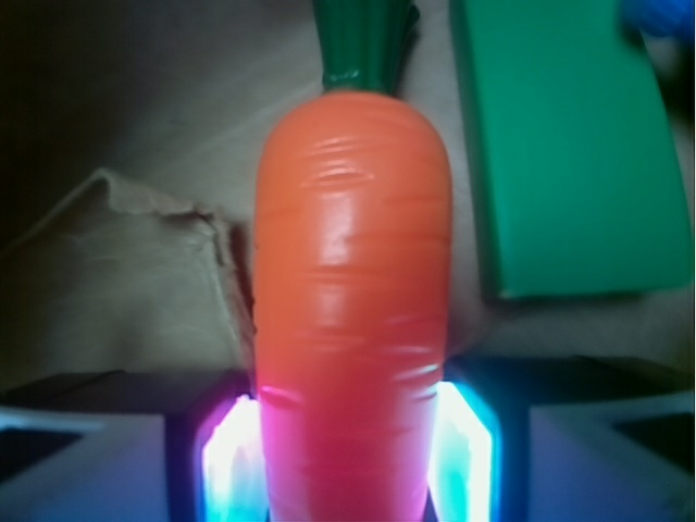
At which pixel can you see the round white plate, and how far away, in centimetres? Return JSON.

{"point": null, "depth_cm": null}

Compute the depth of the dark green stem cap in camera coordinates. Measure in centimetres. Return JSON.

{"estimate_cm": 5.8}

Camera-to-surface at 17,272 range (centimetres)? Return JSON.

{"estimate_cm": 7.4}

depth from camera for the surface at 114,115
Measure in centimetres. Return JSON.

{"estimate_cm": 7.1}

